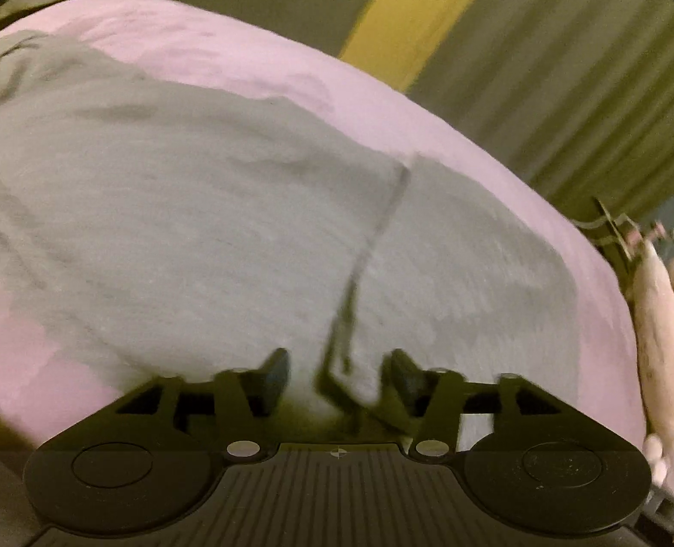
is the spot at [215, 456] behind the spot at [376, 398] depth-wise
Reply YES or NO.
NO
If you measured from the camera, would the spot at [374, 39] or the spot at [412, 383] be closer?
the spot at [412, 383]
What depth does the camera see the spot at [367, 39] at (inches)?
about 34.3 inches
